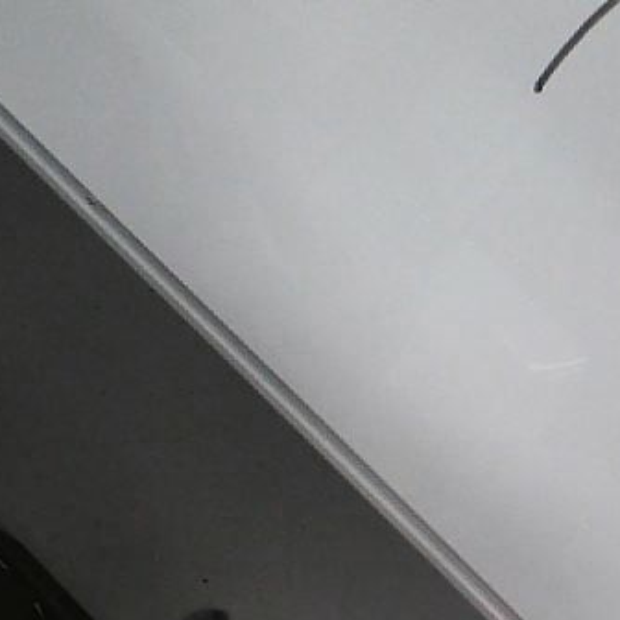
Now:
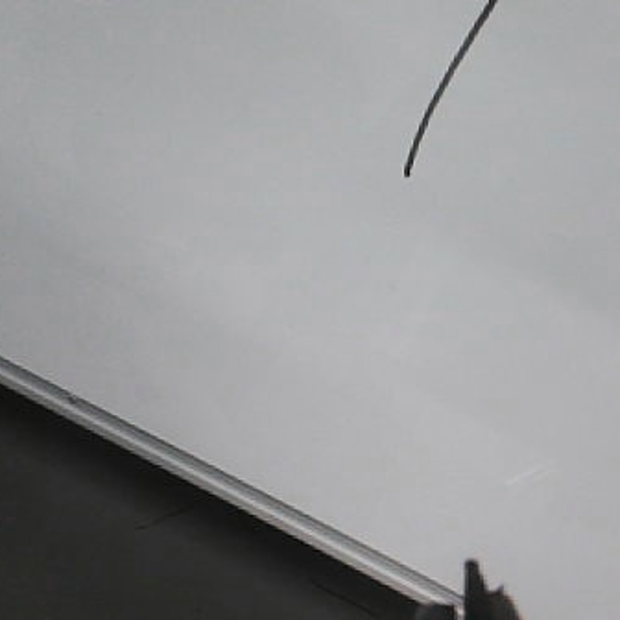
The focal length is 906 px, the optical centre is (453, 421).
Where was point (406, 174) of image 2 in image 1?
[537, 89]
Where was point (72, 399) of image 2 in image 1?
[91, 200]
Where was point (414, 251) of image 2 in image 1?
[515, 181]
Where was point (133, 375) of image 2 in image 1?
[162, 199]
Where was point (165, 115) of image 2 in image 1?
out of view
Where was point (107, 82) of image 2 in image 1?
out of view
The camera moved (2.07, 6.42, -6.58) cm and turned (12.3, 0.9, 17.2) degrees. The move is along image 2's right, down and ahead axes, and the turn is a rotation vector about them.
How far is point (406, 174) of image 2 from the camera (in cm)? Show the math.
In image 1: (537, 89)
Lens distortion: small
Corrected for the turn = (537, 89) rotated by (-12.3, -0.9, -17.2) degrees = (450, 287)
Parallax in y = 287 - 174 = 113 px
Pixels from centre = 287 - 421 = -134 px
Depth = (focal length × move down - pixels from centre × move ahead) / parallax = (906 × 6.42 - (-134) × (-6.58)) / 113 = (5816.52 - 881.72) / 113 = 4934.8 / 113 = 43.7 cm
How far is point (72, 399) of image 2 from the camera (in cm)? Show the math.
In image 1: (91, 200)
Lens distortion: small
Corrected for the turn = (91, 200) rotated by (-12.3, -0.9, -17.2) degrees = (60, 512)
Parallax in y = 512 - 399 = 113 px
Pixels from centre = 512 - 421 = 91 px
Depth = (focal length × move down - pixels from centre × move ahead) / parallax = (906 × 6.42 - 91 × (-6.58)) / 113 = (5816.52 - (-598.78)) / 113 = 6415.3 / 113 = 56.8 cm
